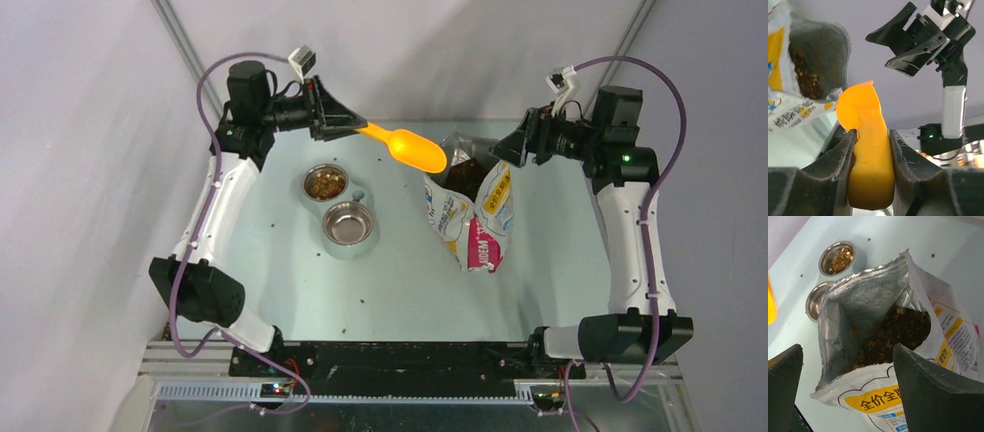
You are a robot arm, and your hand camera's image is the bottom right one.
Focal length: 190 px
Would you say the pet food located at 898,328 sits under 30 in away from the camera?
yes
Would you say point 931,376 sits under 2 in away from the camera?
no
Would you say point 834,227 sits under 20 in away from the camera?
no
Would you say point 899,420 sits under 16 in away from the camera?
yes
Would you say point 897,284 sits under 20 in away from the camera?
yes
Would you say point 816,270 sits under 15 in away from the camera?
no
